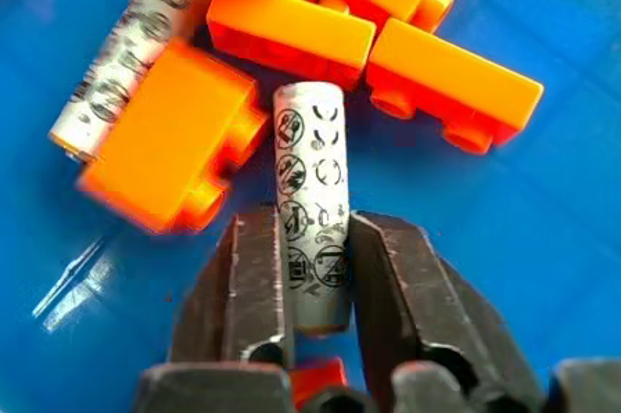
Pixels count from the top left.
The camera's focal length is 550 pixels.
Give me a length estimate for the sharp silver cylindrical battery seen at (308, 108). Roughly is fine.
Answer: 5 cm
